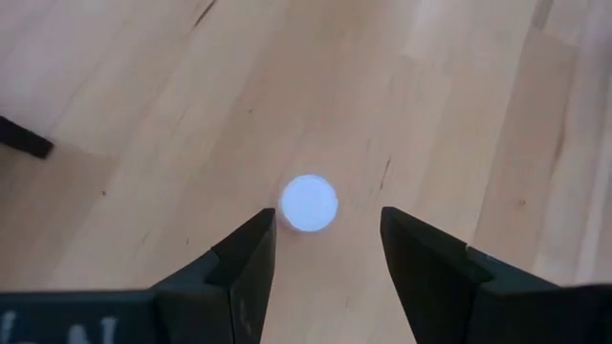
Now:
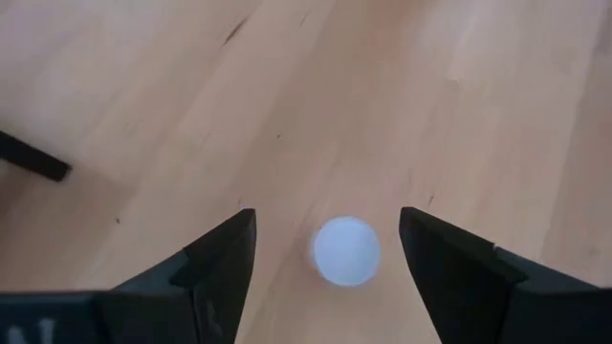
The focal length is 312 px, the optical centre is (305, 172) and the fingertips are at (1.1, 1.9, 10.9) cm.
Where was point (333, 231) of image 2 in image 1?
[298, 187]
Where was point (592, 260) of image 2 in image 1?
[521, 210]
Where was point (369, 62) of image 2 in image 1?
[333, 41]
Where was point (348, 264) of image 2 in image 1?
[311, 214]
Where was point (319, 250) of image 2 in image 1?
[286, 201]
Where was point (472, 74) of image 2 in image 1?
[426, 51]
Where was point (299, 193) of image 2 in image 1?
[271, 159]
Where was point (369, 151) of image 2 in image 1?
[333, 120]
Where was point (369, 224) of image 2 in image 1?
[329, 181]
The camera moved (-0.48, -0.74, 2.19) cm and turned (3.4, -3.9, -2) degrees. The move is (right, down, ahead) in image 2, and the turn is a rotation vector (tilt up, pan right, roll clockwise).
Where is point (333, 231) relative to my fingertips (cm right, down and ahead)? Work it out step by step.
Match in image 1: (298, 187)
Lens distortion: small
With the camera's turn undone = (298, 187) rotated by (-3.4, 3.9, 2) degrees = (318, 206)
Shift in y = 206 − 231 = -25 px
Pixels from centre = 206 − 172 = 34 px
Depth = (focal length × move down − pixels from centre × move ahead) / shift = (312 × (-0.74) − 34 × 2.19) / (-25) = (-230.88 − 74.46) / (-25) = -305.34 / (-25) = 12.2 cm
Right of the camera = (x − centre x) × depth / focal length = (333 − 305) × 12.2 / 312 = 1.1 cm
Down from the camera = (y − centre y) × depth / focal length = (231 − 172) × 12.2 / 312 = 2.3 cm
Offset = (right, down, depth) − fingertips = (1.1, 2.3, 12.2) − (1.1, 1.9, 10.9) = (0.0, 0.4, 1.3) cm
Would the fingertips close on that exact spot? maybe
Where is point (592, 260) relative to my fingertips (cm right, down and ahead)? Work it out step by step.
Match in image 1: (521, 210)
Lens distortion: small
With the camera's turn undone = (521, 210) rotated by (-3.4, 3.9, 2) degrees = (555, 240)
Shift in x = 555 − 592 = -37 px
Pixels from centre = 555 − 305 = 250 px
Depth = (focal length × move right − pixels from centre × move ahead) / shift = (312 × (-0.48) − 250 × 2.19) / (-37) = (-149.76 − 547.5) / (-37) = -697.26 / (-37) = 18.8 cm
Right of the camera ≈ 17.5 cm
Down from the camera ≈ 5.4 cm
Offset = (right, down, depth) − fingertips = (17.5, 5.4, 18.8) − (1.1, 1.9, 10.9) = (16.4, 3.5, 7.9) cm
Would the fingertips close on that exact spot? no
